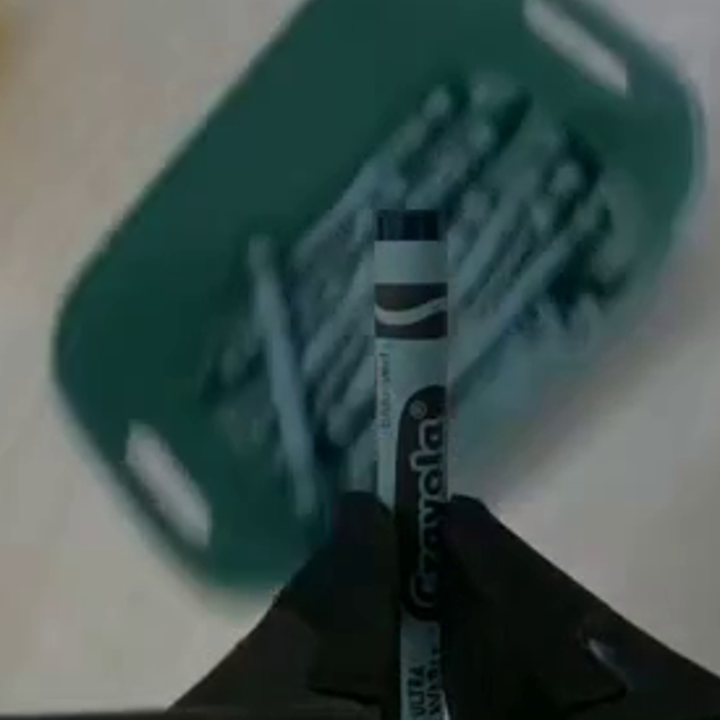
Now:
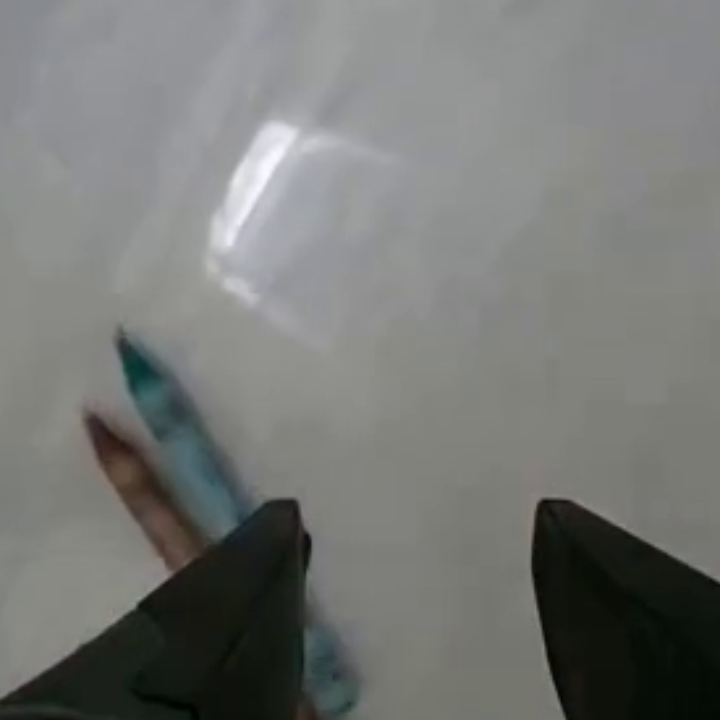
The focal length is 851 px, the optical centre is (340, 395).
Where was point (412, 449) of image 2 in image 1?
out of view
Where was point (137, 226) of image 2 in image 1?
out of view
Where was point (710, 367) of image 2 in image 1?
out of view
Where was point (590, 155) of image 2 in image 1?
out of view
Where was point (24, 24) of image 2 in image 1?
out of view
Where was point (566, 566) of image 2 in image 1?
on the gripper
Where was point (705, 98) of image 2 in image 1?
out of view
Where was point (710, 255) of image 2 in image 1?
out of view
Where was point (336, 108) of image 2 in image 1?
out of view
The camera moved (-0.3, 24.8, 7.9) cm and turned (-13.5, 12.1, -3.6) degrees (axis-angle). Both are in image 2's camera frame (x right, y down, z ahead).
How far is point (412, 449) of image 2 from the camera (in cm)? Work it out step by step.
Same point in image 1: out of view, so can't triangulate
Depth: about 16.5 cm
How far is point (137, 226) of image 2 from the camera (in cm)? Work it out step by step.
Same point in image 1: out of view, so can't triangulate
Depth: about 17.1 cm
